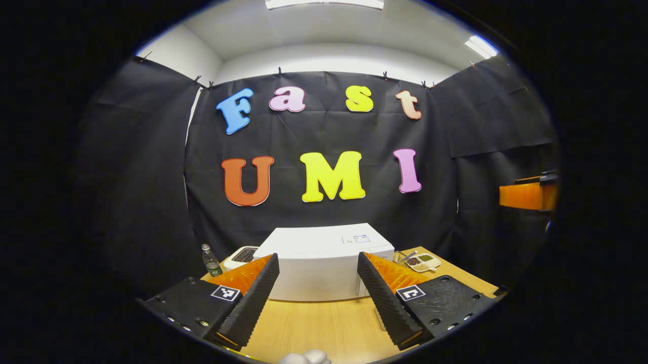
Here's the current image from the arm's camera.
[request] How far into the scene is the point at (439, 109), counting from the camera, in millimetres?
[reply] Approx. 853 millimetres
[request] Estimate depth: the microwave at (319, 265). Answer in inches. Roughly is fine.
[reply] Approx. 14 inches
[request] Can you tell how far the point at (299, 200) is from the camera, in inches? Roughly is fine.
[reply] Approx. 32 inches
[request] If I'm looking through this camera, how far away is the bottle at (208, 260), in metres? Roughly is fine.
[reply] Approx. 0.40 metres
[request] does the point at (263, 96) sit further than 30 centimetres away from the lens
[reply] Yes
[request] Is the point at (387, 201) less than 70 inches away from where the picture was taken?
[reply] Yes
